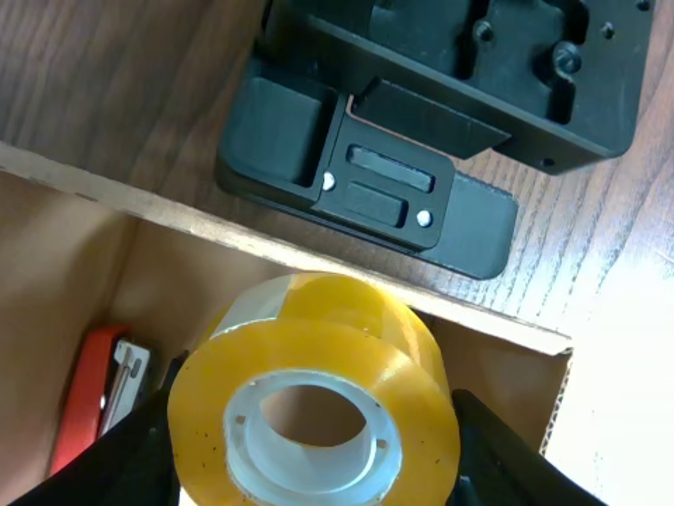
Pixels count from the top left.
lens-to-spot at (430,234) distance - 0.095m
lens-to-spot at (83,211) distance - 0.145m
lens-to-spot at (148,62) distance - 0.190m
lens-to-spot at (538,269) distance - 0.193m
